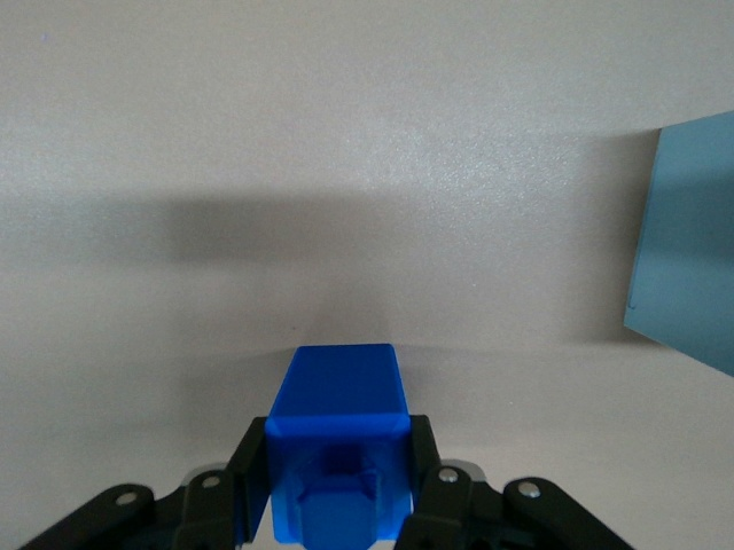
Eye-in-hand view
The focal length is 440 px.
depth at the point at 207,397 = 20.7 cm
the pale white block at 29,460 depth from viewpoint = Not visible
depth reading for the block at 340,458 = 13.5 cm
